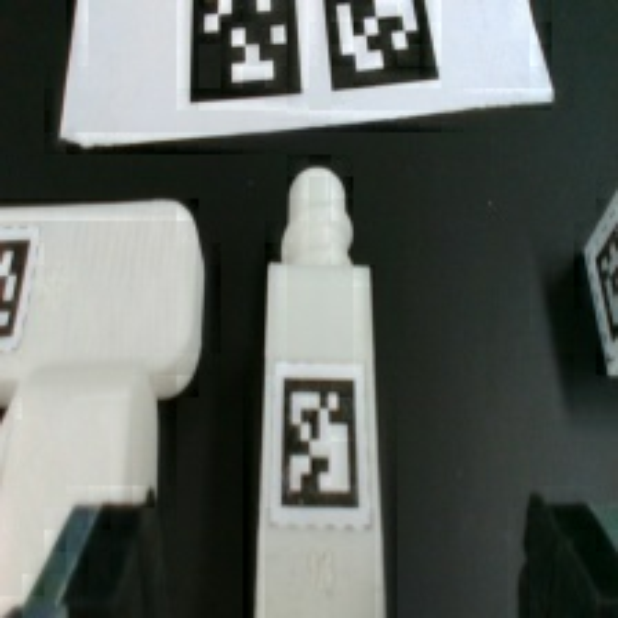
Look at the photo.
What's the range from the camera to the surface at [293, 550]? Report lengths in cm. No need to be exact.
about 11cm
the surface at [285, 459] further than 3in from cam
yes
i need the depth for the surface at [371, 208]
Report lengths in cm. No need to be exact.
about 17cm
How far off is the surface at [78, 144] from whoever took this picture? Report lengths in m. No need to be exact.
about 0.18m
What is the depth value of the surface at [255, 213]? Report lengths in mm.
about 172mm
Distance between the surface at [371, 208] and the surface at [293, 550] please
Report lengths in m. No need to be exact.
about 0.09m
